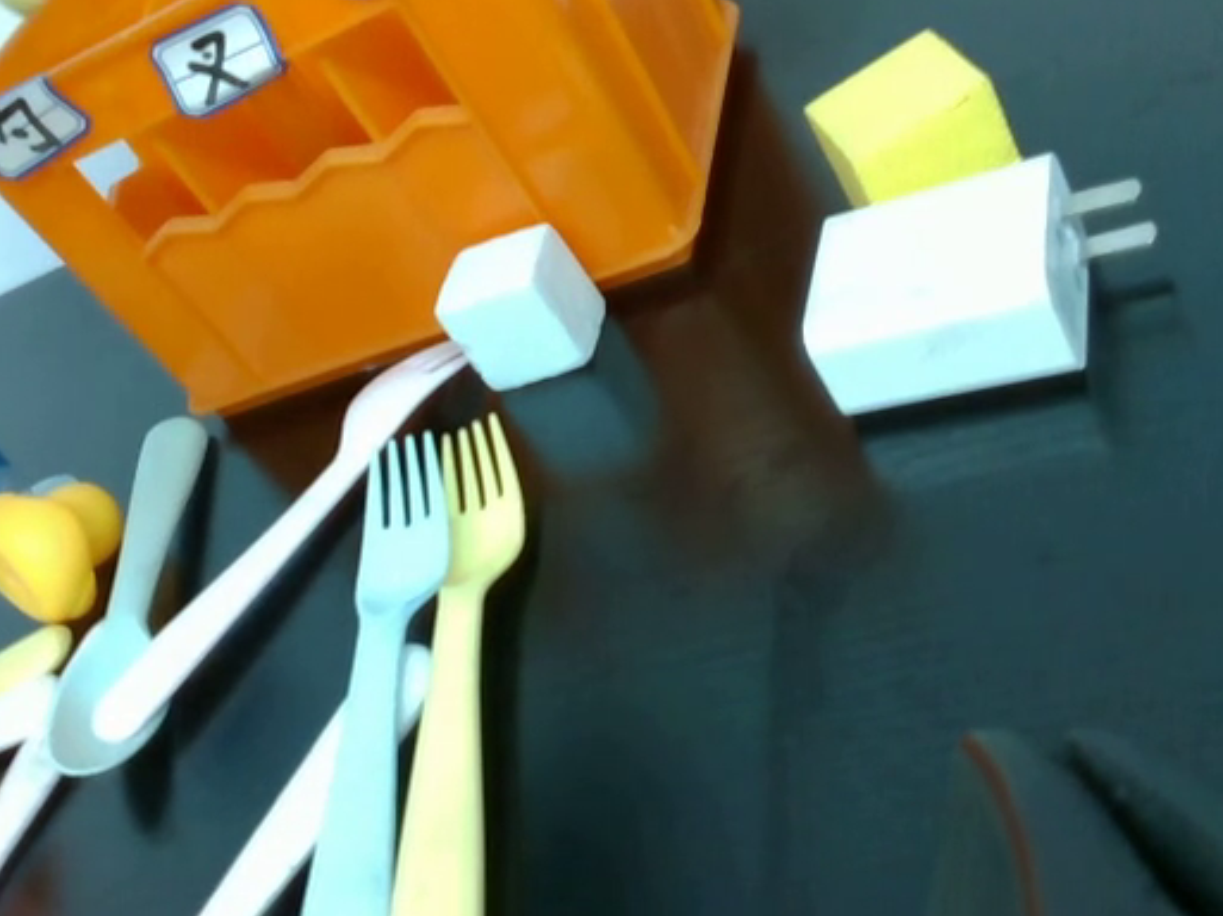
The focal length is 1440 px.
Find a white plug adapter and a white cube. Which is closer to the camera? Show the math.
White plug adapter: pixel (950, 289), depth: about 31.7 cm
White cube: pixel (520, 306), depth: about 40.9 cm
Depths: 31.7 < 40.9
Closer: white plug adapter
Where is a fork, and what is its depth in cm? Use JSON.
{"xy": [406, 545], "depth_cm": 38.2}
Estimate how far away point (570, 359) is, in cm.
42.0
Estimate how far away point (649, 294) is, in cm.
42.7
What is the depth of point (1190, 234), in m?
0.33
